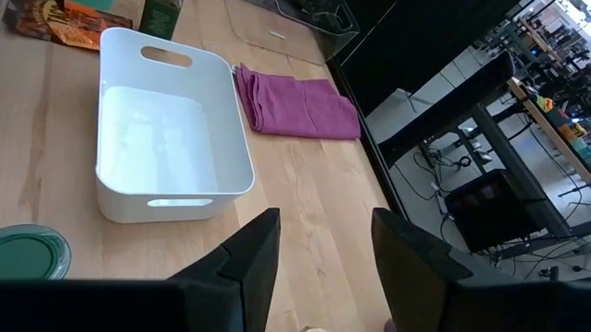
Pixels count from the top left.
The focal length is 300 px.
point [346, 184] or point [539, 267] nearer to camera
point [346, 184]
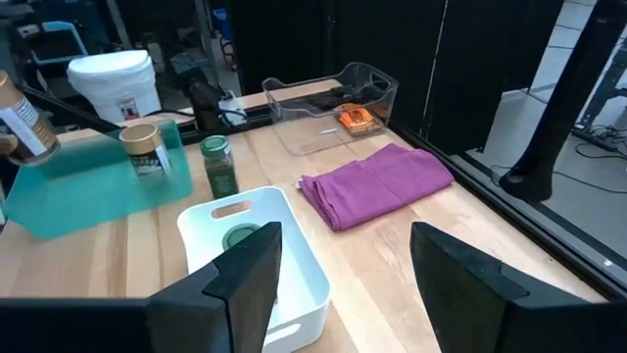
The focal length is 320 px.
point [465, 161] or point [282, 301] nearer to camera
point [282, 301]
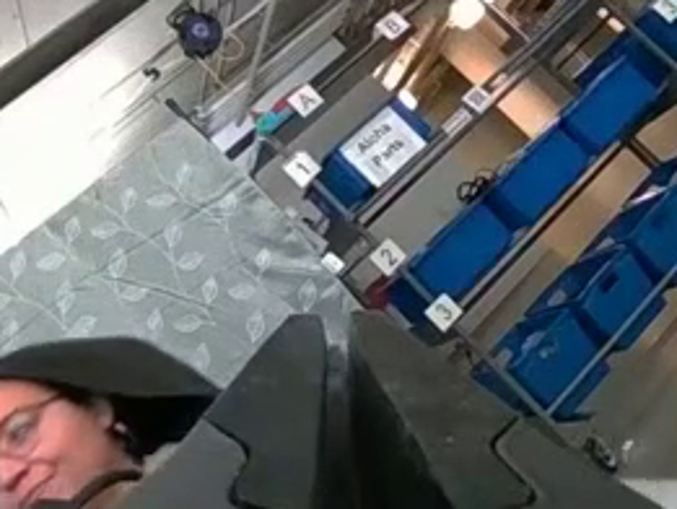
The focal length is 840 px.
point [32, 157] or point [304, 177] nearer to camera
point [304, 177]
